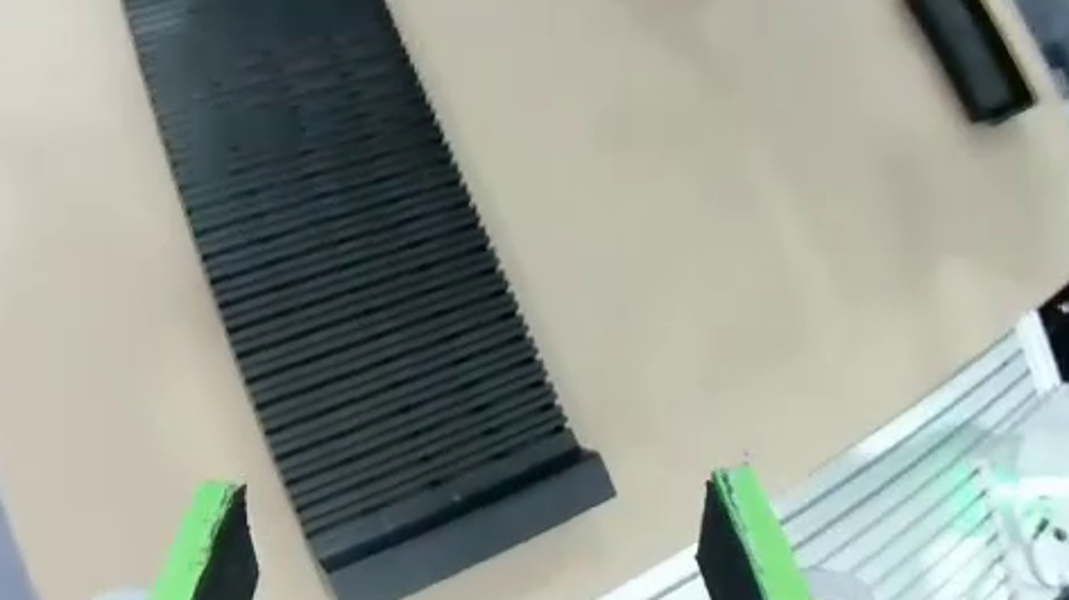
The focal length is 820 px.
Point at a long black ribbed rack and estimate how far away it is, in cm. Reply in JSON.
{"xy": [424, 447], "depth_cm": 47.9}
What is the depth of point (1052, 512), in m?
0.790
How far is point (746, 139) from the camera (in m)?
0.658
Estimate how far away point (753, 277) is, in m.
0.619
